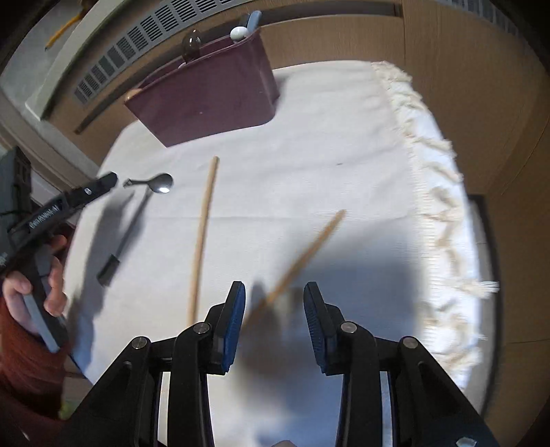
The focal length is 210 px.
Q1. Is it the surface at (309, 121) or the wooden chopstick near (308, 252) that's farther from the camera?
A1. surface at (309, 121)

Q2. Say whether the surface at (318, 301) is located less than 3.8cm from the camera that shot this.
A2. nope

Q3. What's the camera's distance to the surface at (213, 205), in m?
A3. 0.189

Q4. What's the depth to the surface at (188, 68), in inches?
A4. 5.9

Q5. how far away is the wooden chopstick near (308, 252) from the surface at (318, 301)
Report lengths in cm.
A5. 5.2

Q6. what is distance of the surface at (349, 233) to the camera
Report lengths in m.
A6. 0.138

